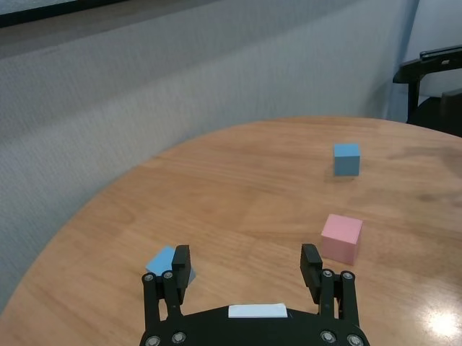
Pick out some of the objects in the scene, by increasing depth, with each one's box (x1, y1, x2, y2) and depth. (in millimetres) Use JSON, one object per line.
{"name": "pink cube", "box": [321, 214, 362, 265], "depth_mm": 252}
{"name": "blue cube", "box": [146, 247, 196, 283], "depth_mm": 265}
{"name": "blue cube", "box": [334, 143, 360, 176], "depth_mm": 348}

